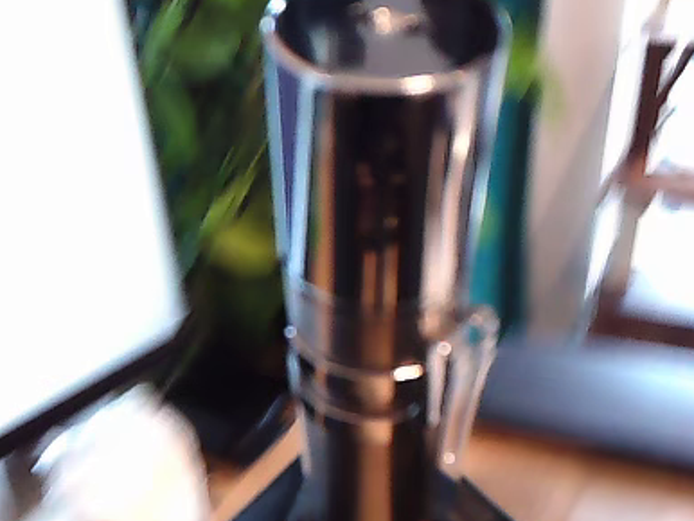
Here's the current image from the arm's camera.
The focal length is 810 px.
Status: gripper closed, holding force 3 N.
Query: Does pixel (610,191) or pixel (133,475) sit farther from the camera?
Result: pixel (610,191)
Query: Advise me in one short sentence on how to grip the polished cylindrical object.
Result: Grip it firmly around its body with soft pads, keeping clear of the side clip, so it doesn't slip or get scratched.
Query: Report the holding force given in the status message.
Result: 3 N
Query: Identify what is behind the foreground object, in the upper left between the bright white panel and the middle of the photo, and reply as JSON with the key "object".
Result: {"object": "green leafy plant"}
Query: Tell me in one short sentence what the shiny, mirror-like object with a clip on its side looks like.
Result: It looks like a metallic penlight or laser pointer.
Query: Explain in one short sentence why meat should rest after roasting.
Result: Resting lets the juices settle back through the meat, so less is lost when it is cut.
Query: So is pixel (432,275) further from the camera than 200 millimetres, would you say? Write 1 for yes and 0 for no.
Result: 0
Query: Which one is farther, camera-wise: pixel (83,218) or the metallic laser pointer at (373,306)?
Result: pixel (83,218)
